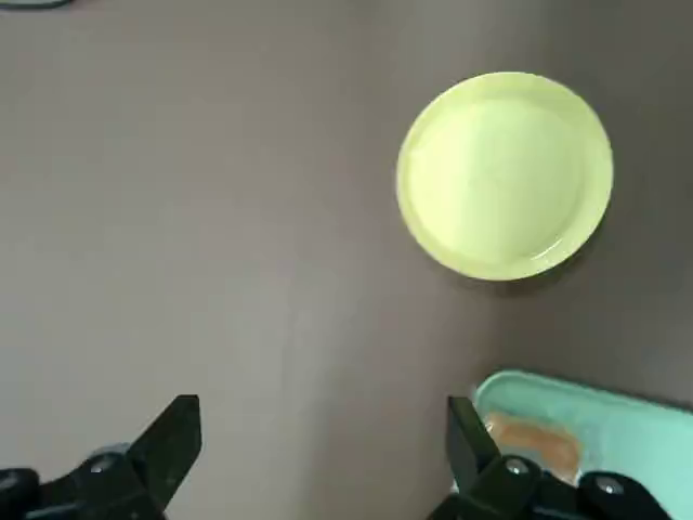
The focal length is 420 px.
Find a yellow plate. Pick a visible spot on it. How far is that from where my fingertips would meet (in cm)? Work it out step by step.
Where the fingertips would meet: pixel (326, 402), depth ≈ 15.6 cm
Yellow plate: pixel (506, 165), depth ≈ 38.8 cm
Ahead = object depth - fingertip depth = 38.8 - 15.6 = 23.2 cm
Right of the fingertips ≈ 15.5 cm
Down from the fingertips ≈ -14.4 cm
Total distance = √(ahead² + right² + down²) = √(23.2² + 15.5² + (-14.4)²) = 31.4 cm
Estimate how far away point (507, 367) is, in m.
0.40
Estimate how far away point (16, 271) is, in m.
0.49
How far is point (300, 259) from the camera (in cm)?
43.3
